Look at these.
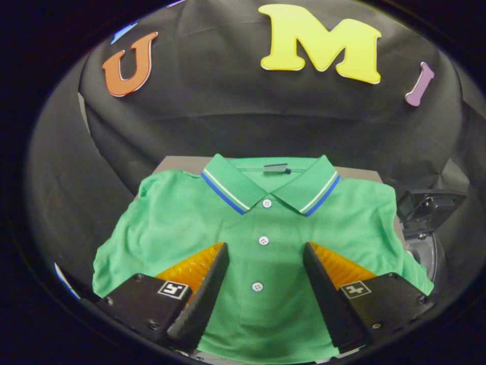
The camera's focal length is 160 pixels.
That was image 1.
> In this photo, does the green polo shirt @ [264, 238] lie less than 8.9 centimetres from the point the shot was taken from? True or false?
false
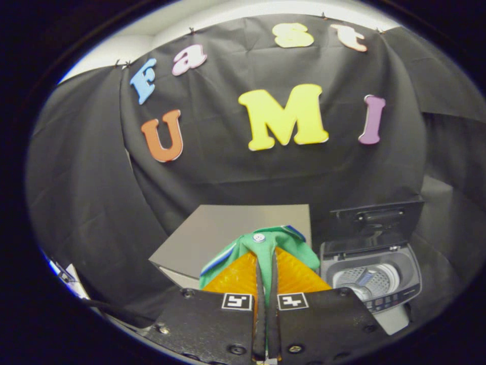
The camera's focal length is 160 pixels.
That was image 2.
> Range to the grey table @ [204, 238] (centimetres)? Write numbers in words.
thirty-seven centimetres
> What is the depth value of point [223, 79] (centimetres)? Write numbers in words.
sixty-two centimetres
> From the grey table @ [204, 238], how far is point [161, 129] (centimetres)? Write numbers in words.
seventy-seven centimetres
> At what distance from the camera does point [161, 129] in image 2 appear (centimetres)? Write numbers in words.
eighty centimetres
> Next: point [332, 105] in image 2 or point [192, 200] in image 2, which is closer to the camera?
point [332, 105] in image 2
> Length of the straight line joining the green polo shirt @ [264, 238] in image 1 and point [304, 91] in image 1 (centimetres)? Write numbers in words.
forty-eight centimetres
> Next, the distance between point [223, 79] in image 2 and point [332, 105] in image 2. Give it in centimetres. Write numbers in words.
fifty-two centimetres
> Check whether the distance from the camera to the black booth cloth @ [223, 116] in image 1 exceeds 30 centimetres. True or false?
true
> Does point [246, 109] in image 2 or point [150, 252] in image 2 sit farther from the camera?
point [150, 252] in image 2
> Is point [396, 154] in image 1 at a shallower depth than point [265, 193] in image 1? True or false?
false
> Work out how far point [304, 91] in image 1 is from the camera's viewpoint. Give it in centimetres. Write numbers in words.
thirty-nine centimetres
